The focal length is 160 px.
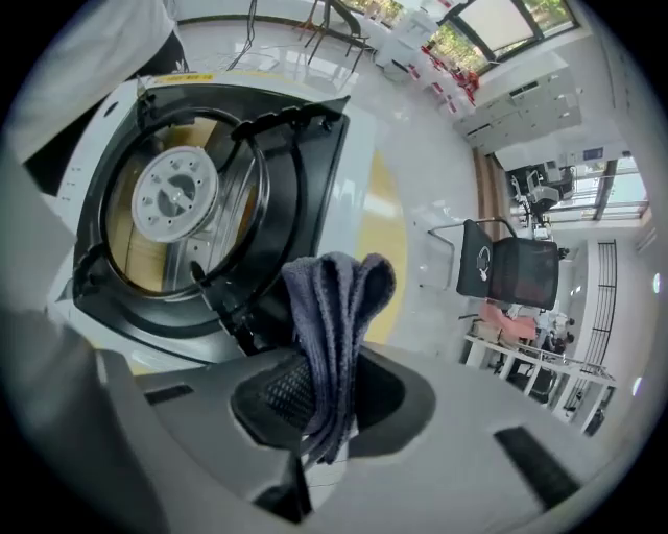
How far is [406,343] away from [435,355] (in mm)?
579

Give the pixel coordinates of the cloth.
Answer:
(335, 313)

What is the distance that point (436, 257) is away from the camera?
1.306m

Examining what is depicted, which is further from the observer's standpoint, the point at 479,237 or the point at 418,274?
the point at 418,274

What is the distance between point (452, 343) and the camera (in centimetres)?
149.4

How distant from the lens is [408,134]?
3.907ft

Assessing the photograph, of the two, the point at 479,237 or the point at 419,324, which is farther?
the point at 419,324

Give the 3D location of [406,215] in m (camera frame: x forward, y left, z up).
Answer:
(1.172, -0.573, 0.374)

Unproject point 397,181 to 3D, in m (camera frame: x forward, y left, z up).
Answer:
(1.139, -0.499, 0.646)

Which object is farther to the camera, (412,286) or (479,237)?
(412,286)

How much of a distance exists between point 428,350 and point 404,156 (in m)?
1.892

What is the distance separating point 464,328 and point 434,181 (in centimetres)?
179.0

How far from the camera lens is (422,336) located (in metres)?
1.294

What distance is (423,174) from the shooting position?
1.245 meters

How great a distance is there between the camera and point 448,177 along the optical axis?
1386 millimetres

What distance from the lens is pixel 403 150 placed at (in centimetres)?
116.5

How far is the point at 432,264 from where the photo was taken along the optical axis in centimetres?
128.7

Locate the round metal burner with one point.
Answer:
[175,192]

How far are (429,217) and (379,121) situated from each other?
0.977 m
